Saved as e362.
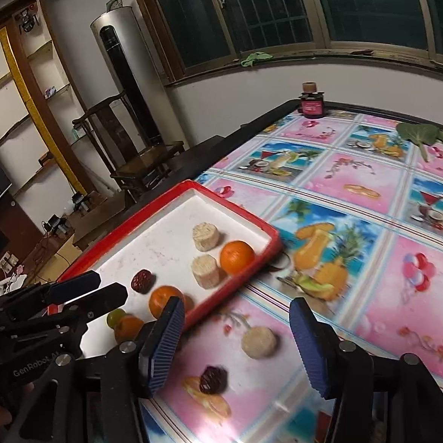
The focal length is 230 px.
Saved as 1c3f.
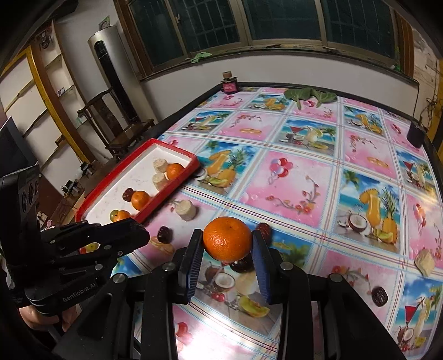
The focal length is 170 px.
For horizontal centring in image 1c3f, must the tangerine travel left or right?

right

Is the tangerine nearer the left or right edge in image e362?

left

